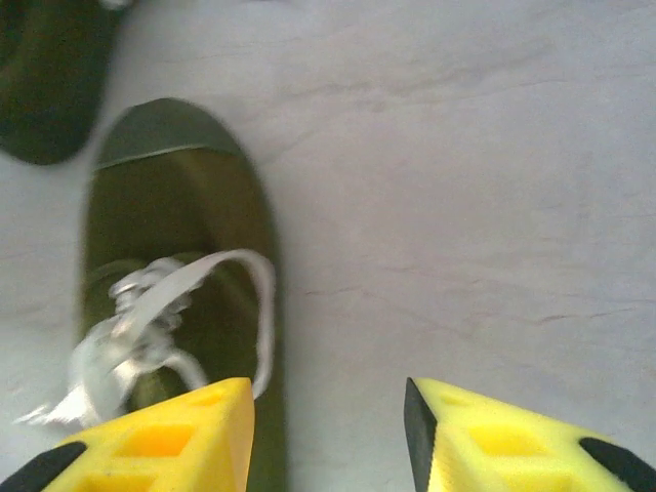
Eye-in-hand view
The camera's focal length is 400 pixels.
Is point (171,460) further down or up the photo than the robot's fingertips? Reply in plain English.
Point (171,460) is further down in the photo.
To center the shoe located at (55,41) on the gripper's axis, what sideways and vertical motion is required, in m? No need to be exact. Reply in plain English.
Translate 0.15 m left and 0.08 m up.
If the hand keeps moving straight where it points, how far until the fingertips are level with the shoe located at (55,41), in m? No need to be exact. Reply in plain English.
About 0.19 m, forward only.
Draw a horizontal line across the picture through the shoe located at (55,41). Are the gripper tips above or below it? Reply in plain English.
In the picture, the gripper tips are below the shoe located at (55,41).
